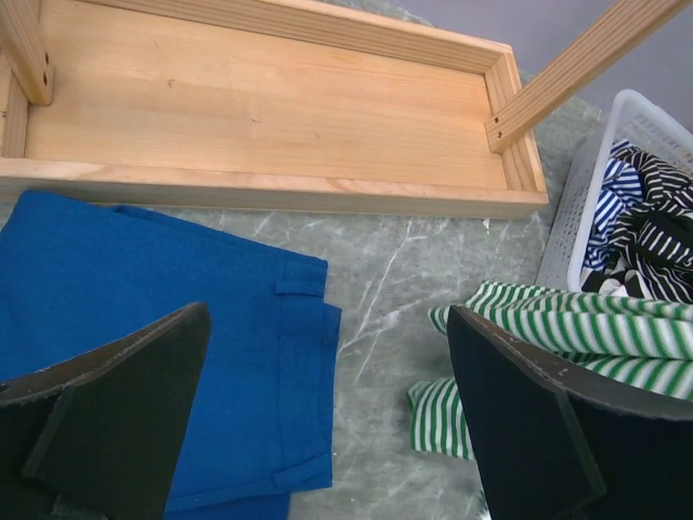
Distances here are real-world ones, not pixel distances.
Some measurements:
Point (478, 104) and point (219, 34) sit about 35 centimetres from each other.
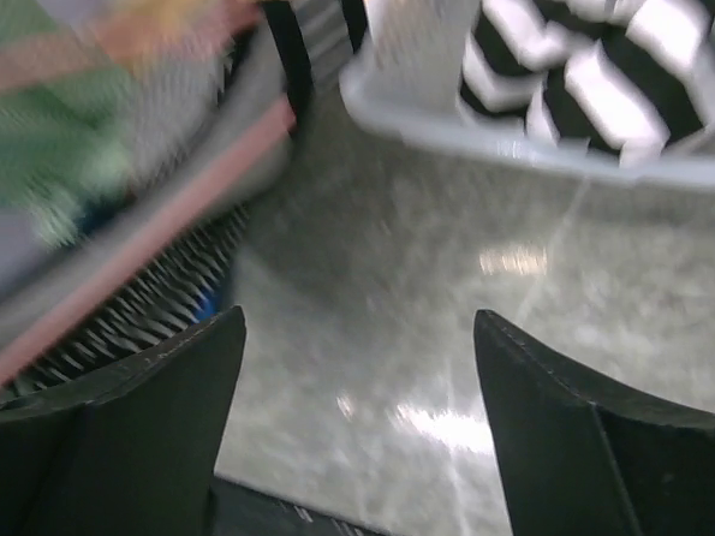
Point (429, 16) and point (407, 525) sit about 42 centimetres from each other.
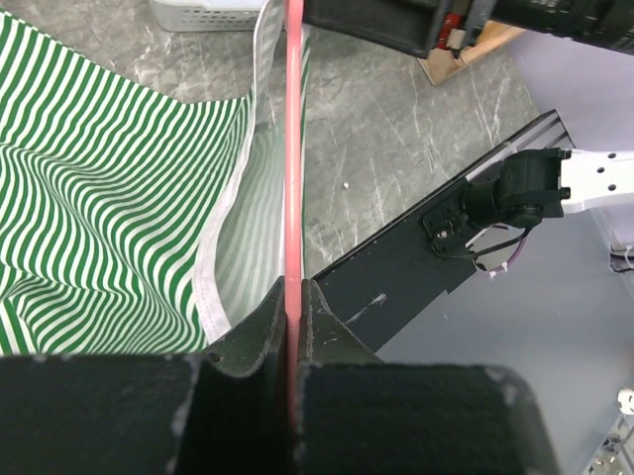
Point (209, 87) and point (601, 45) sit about 37 centimetres from each other.
